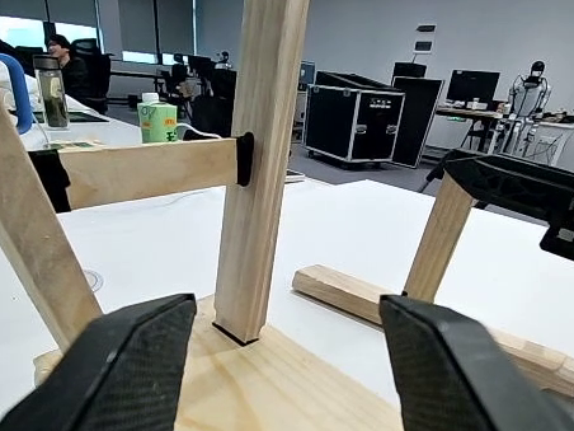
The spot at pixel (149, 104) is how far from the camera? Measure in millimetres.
roughly 717 millimetres
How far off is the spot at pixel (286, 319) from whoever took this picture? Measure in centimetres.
roughly 31.4 centimetres
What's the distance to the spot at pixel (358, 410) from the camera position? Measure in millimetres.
roughly 193 millimetres
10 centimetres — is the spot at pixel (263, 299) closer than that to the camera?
no
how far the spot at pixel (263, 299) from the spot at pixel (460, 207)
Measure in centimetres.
roughly 15.1 centimetres
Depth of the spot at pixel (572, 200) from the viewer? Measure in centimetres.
roughly 22.9 centimetres
